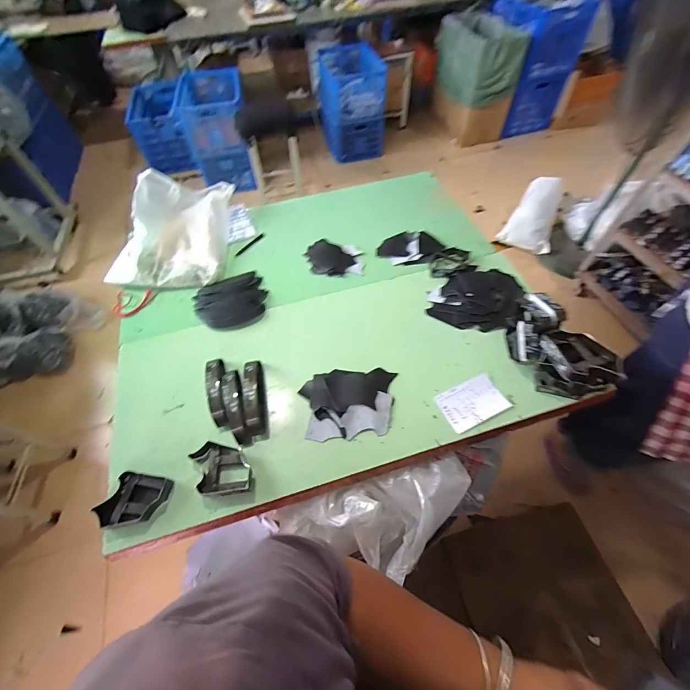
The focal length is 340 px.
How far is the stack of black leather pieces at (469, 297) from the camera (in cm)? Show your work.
Opposite edges: (431, 300), (522, 300)
Actual size ≈ 26.6 cm
Size in the image = 522 - 431 = 91 px
Depth = focal length * actual size / size in the image = 340 * 26.6 / 91 = 99.4 cm
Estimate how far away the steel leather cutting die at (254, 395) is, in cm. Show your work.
Opposite edges: (252, 361), (258, 437)
Actual size ≈ 18.5 cm
Size in the image = sqrt((258 - 252)^2 + (437 - 361)^2) = 76 px
Depth = focal length * actual size / size in the image = 340 * 18.5 / 76 = 82.8 cm
